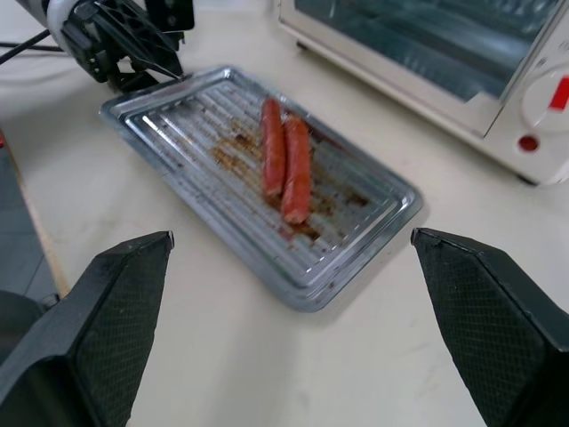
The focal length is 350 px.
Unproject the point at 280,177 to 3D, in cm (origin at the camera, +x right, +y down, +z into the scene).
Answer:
(0.0, -2.6, 25.4)

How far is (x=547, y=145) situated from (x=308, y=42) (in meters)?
0.244

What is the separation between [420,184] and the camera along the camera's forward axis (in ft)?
0.944

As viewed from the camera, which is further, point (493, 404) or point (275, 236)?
point (275, 236)

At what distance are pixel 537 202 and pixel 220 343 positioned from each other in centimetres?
26.3

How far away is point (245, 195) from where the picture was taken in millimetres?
268

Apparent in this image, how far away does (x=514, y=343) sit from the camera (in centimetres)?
6.1

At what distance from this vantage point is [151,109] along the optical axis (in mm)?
322

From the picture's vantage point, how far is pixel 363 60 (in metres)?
0.341

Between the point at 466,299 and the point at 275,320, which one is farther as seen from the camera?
the point at 275,320

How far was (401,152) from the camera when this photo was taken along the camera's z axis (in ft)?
1.036

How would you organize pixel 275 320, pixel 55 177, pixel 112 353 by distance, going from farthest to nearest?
pixel 55 177
pixel 275 320
pixel 112 353

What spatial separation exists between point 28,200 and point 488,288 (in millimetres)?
310

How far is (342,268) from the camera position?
22.7 centimetres

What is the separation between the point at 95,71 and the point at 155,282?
27.1 cm

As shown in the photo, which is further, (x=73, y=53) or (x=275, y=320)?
(x=73, y=53)

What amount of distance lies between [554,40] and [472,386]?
25.9 centimetres

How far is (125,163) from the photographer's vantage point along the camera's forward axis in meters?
0.298

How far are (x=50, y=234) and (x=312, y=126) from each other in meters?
0.226

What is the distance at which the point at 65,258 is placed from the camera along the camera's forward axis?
0.235 metres

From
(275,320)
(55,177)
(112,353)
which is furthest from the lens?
(55,177)

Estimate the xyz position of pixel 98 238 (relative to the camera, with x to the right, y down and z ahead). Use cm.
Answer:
(-12.8, 1.8, 24.6)

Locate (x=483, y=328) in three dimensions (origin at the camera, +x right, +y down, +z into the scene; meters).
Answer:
(0.041, 0.023, 0.070)
